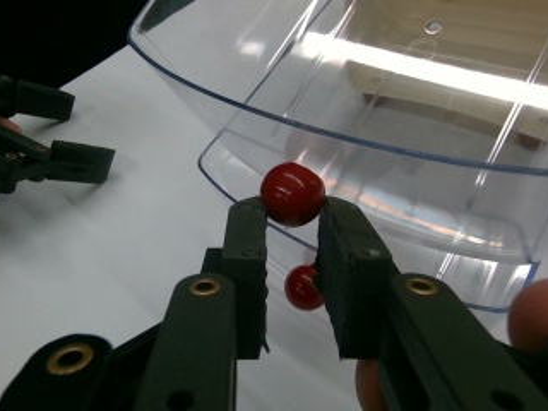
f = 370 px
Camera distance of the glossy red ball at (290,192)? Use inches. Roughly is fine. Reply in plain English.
Roughly 4in.
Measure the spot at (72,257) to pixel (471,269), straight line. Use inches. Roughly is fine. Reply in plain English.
approx 8in
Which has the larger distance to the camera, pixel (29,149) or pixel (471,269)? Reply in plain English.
It would be pixel (29,149).
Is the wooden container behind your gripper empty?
The container behind my gripper is clear plastic, not wooden.
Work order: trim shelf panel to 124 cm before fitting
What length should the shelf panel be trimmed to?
The shelf panel should be trimmed to 124 cm.
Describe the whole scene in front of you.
Dark gripper jaws hold a shiny, round red object above a white surface, and another red one is visible lower down between the jaws. Behind them is a clear plastic container with curved edges and a bright streak of reflected light. Part of another dark gripper shows at the left edge.
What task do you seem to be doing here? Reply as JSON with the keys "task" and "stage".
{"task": "picking up small round red objects near a clear plastic container", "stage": "one object is held between the gripper's jaws"}
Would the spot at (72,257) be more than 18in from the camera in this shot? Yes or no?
No
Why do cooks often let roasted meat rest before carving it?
Resting helps the meat hold on to more of its juices when it is cut.
